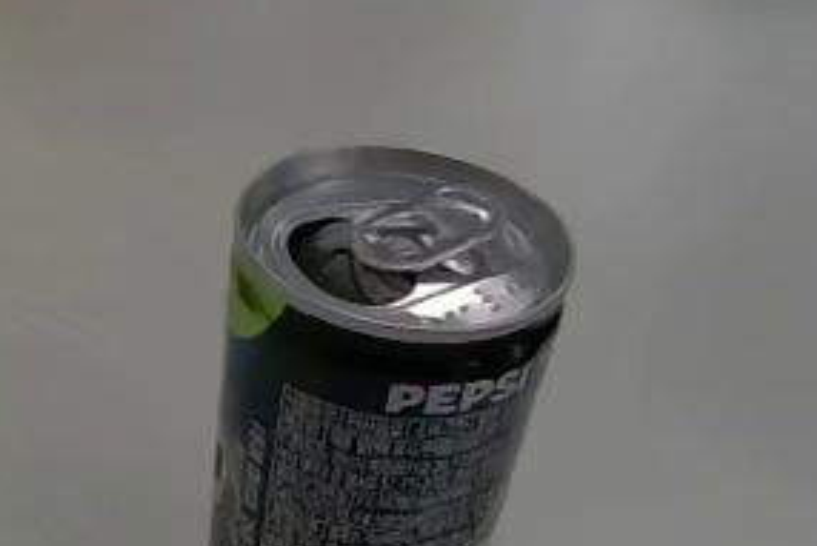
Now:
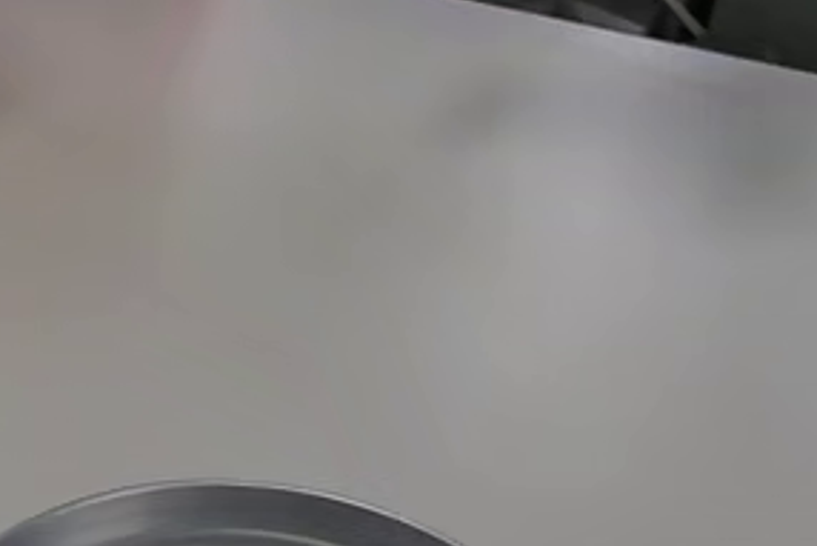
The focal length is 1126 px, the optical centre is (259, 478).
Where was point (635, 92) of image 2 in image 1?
out of view
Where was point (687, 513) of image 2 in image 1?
[666, 236]
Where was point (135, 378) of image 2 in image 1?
[234, 150]
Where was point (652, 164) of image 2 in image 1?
out of view
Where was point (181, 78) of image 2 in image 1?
out of view
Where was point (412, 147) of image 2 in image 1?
out of view
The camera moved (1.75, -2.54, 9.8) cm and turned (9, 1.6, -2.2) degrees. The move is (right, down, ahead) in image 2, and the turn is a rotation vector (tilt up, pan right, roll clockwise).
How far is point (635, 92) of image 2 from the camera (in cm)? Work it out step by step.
Same point in image 1: out of view, so can't triangulate
Depth ≈ 63.2 cm
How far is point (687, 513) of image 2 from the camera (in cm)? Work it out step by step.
Same point in image 1: (666, 236)
Lens distortion: small
Without the rotation = (666, 236) rotated by (-9, -1.6, 2.2) degrees = (628, 432)
Disparity in y = 432 - 513 = -81 px
Pixels from centre = 432 - 478 = -46 px
Depth = (focal length * move down - pixels from centre * move ahead) / disparity = (1126 * (-2.54) - (-46) * 9.8) / (-81) = (-2860.04 - (-450.8)) / (-81) = -2409.24 / (-81) = 29.7 cm
